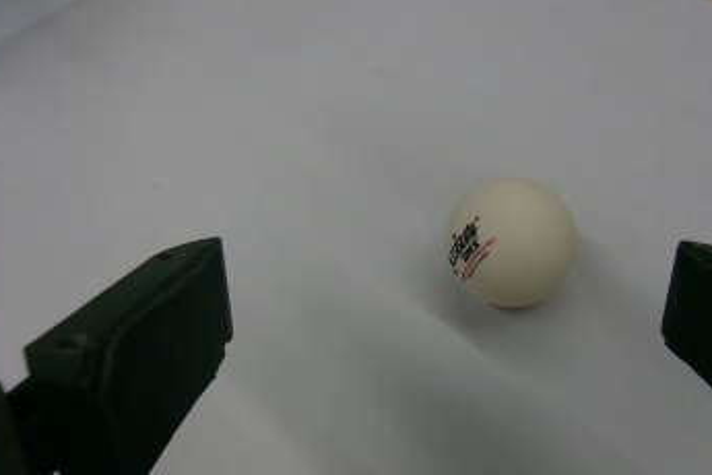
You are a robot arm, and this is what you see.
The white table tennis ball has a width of 3.6 centimetres.
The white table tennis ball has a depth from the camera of 12.2 centimetres.
